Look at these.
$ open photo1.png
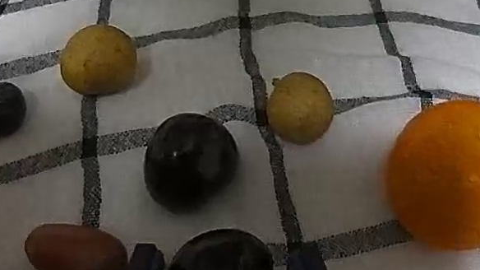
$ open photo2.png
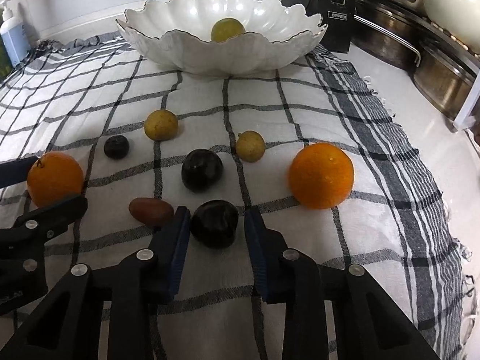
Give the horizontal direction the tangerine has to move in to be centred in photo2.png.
Left
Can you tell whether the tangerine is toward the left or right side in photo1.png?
Right
